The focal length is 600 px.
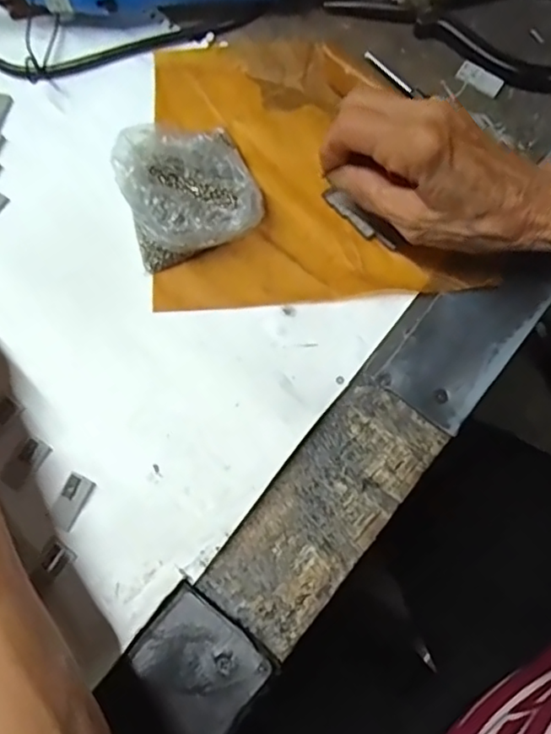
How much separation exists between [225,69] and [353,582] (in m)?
0.364

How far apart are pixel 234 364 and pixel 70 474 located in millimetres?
103

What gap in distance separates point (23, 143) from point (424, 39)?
0.270m

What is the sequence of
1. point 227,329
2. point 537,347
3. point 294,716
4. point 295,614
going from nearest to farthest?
1. point 295,614
2. point 227,329
3. point 294,716
4. point 537,347

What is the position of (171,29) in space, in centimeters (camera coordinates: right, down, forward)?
(-7.0, -23.0, 40.5)

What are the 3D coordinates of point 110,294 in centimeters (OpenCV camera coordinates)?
(-9.6, -4.2, 35.1)

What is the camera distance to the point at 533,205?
11.08 inches

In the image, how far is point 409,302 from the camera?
0.336 metres

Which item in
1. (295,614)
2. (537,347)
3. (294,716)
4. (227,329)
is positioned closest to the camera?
(295,614)

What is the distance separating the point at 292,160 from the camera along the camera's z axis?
0.369 metres

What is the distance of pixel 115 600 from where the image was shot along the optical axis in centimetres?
30.2

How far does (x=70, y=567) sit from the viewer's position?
1.013ft

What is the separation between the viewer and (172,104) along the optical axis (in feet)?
1.261

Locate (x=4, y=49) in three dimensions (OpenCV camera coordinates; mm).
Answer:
(-182, -214, 402)

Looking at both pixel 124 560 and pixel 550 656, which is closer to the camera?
pixel 124 560

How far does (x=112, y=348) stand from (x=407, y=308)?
167mm

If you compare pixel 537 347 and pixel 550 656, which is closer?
pixel 550 656

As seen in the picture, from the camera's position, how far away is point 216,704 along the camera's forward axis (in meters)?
0.278

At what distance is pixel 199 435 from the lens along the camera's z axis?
0.318 m

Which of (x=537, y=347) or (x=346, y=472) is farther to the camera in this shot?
(x=537, y=347)

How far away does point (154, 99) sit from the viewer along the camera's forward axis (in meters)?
0.385

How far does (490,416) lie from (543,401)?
0.300 feet

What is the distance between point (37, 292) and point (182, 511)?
15.6cm
